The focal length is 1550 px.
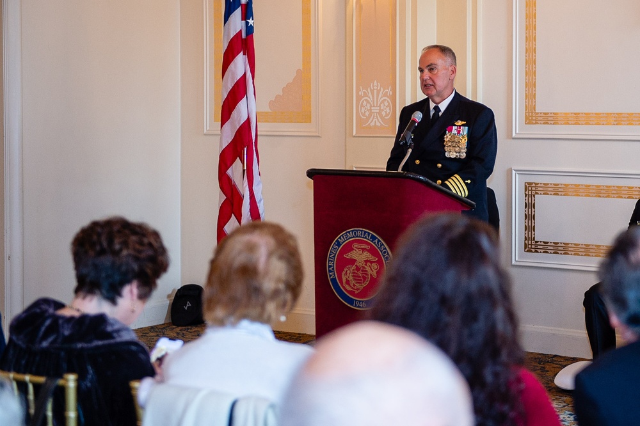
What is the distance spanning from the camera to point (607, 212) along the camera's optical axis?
9.02 metres

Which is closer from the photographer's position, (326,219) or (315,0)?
(326,219)

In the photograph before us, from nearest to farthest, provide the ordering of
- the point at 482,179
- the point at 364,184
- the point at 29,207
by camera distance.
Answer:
the point at 364,184 < the point at 482,179 < the point at 29,207

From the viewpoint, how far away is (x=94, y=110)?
10.7 metres

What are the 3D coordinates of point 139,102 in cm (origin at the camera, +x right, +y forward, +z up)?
(-131, 1130, 81)

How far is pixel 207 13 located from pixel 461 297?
9.33m

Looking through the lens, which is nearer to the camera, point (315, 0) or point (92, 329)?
point (92, 329)

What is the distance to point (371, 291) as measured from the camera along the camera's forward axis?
284 inches

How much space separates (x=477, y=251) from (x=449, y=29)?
7.55 metres

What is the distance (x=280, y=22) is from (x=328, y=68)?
0.57 meters

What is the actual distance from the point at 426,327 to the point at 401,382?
115 cm

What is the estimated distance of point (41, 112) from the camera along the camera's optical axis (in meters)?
10.0

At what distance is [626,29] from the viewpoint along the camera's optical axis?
881cm

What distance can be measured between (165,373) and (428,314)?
824 mm

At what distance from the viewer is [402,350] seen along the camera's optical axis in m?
1.26

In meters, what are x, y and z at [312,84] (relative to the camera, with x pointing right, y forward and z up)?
(-0.05, 10.77, 0.90)

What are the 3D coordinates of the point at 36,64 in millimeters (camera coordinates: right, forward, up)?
(-1813, 9914, 950)

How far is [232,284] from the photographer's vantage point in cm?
319

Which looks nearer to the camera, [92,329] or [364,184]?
[92,329]

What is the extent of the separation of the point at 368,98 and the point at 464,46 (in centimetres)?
81

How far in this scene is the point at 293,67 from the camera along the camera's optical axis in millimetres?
10883

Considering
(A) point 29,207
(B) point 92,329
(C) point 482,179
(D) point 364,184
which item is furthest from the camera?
(A) point 29,207

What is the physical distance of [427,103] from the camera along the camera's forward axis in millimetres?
9117
